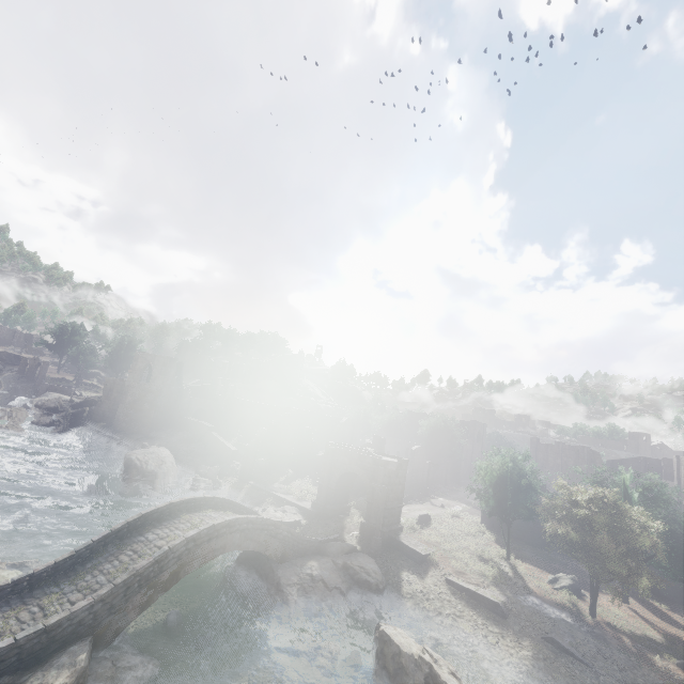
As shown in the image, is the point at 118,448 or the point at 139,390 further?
the point at 139,390

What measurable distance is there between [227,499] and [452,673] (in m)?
14.6

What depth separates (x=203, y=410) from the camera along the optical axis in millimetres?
56688

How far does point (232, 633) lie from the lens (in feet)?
55.6

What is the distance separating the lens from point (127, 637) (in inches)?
562

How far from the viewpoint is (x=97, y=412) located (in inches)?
2021

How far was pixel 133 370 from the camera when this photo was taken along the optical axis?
50.5 metres

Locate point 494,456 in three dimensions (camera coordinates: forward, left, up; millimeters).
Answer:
(29656, -13206, -9963)

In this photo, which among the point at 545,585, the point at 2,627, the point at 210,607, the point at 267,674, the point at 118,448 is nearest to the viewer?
the point at 2,627

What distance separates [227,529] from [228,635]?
485cm

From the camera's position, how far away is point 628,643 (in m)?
20.1

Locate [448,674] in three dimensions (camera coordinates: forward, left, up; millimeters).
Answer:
(14664, -4560, -14275)

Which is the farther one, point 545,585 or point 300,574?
point 545,585

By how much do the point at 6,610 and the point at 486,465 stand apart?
29.9 meters

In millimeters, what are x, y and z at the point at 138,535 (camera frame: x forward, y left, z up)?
(16969, 10102, -9624)

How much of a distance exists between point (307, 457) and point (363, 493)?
9122mm

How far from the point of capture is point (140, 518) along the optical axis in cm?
1756

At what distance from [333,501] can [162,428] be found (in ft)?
100

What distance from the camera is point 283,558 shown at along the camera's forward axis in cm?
2061

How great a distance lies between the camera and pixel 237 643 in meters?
16.3

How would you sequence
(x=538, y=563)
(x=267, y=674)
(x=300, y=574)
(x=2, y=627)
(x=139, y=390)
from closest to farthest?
(x=2, y=627) → (x=267, y=674) → (x=300, y=574) → (x=538, y=563) → (x=139, y=390)

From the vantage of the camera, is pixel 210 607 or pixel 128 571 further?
pixel 210 607

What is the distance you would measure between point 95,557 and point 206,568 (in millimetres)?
8530
